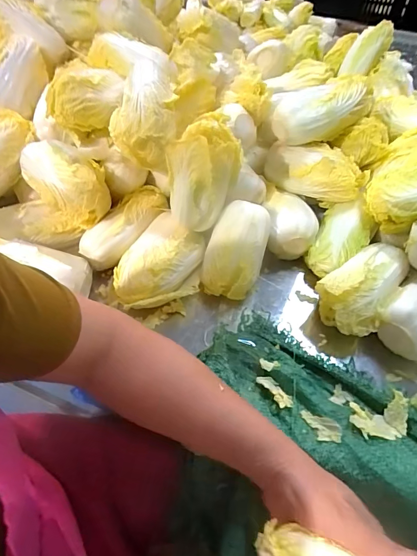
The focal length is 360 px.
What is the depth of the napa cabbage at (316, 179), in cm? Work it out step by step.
Endpoints: (269, 150), (362, 190)
Actual span ≈ 13.9 cm
Apparent span = sqrt((362 - 269)^2 + (190 - 150)^2) = 101 px
Distance = focal length * actual span / apparent span = 360 * 13.9 / 101 = 49.5 cm
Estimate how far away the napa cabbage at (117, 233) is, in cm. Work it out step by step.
Endpoints: (88, 262), (160, 191)
Actual span ≈ 13.4 cm
Apparent span = sqrt((160 - 88)^2 + (262 - 191)^2) = 101 px
Distance = focal length * actual span / apparent span = 360 * 13.4 / 101 = 47.8 cm
